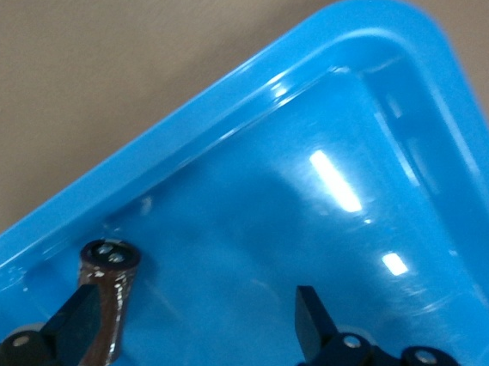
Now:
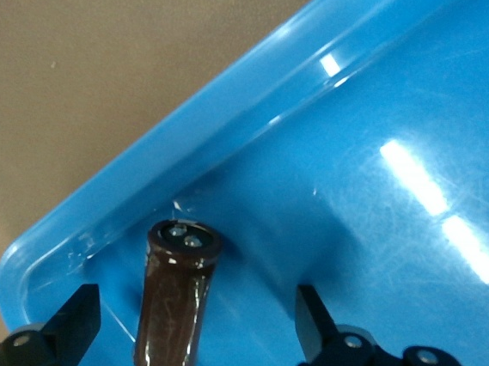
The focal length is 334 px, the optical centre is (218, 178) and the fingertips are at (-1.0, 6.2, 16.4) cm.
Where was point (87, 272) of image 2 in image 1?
[26, 283]
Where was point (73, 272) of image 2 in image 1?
[14, 284]
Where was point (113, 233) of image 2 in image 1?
[50, 251]
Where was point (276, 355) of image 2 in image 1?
[192, 343]
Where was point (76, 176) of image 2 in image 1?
[20, 207]
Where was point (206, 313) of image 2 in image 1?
[130, 313]
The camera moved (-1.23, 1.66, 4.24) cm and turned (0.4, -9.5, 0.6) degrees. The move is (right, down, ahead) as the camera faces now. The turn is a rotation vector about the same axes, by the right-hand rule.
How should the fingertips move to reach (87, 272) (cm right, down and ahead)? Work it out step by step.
In image 1: (26, 283)
Lens distortion: small
Corrected for the turn = (26, 283) rotated by (-0.4, 9.5, -0.6) degrees = (95, 279)
Parallax in x = 95 - 87 = 8 px, too small to triangulate
Estimated depth ≈ 15.7 cm
Right of the camera = (x - centre x) · depth / focal length = (87 - 218) · 15.7 / 334 = -6.2 cm
Down from the camera = (y - centre y) · depth / focal length = (272 - 178) · 15.7 / 334 = 4.4 cm
Offset = (right, down, depth) - fingertips = (-6.2, 4.4, 15.7) - (-1.0, 6.2, 16.4) = (-5.2, -1.8, -0.7) cm
Between the fingers? no
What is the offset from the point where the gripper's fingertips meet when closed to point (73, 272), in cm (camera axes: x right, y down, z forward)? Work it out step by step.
In image 1: (14, 284)
Lens distortion: small
Corrected for the turn = (14, 284) rotated by (-0.4, 9.5, -0.6) degrees = (84, 280)
Parallax in x = 84 - 73 = 11 px
Pixels from centre = 84 - 218 = -134 px
Depth = (focal length · move right - pixels from centre · move ahead) / parallax = (334 · (-1.23) - (-134) · 4.24) / 11 = (-410.82 - (-568.16)) / 11 = 157.34 / 11 = 14.3 cm
Right of the camera = (x - centre x) · depth / focal length = (73 - 218) · 14.3 / 334 = -6.2 cm
Down from the camera = (y - centre y) · depth / focal length = (272 - 178) · 14.3 / 334 = 4.0 cm
Offset = (right, down, depth) - fingertips = (-6.2, 4.0, 14.3) - (-1.0, 6.2, 16.4) = (-5.2, -2.2, -2.1) cm
Between the fingers? no
